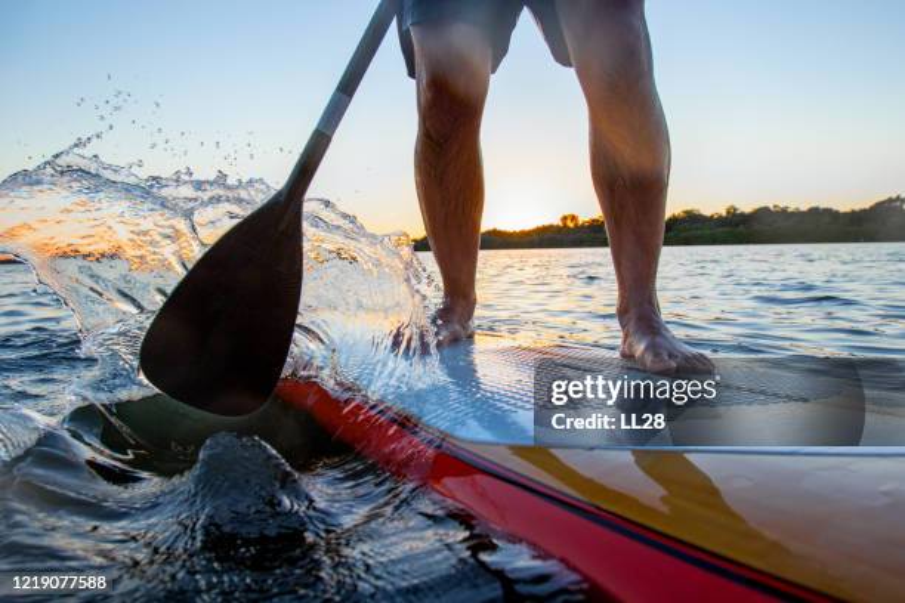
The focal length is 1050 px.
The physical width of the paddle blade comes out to 0.21 metres.
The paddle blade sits 1.73 metres from the camera.
